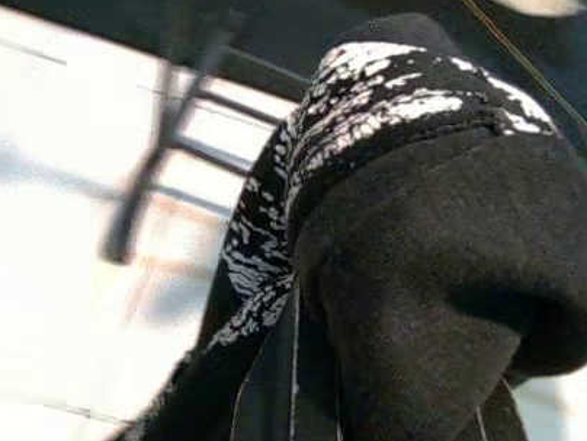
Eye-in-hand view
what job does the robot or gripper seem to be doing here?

It looks like it's handling a piece of clothing or cloth.

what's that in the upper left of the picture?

a dark frame with rung-like bars

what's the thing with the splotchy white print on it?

It's a piece of black fabric, probably part of a garment.

Is it the spot at column 122, row 51 or the black garment at pixel column 468, row 224 that's farther from the camera?

The spot at column 122, row 51

Tell me the distance from the viewpoint to the spot at column 410, row 272. Use centimetres.

6.3 centimetres

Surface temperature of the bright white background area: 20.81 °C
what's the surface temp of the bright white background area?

The bright white background area is at 20.81 °C.

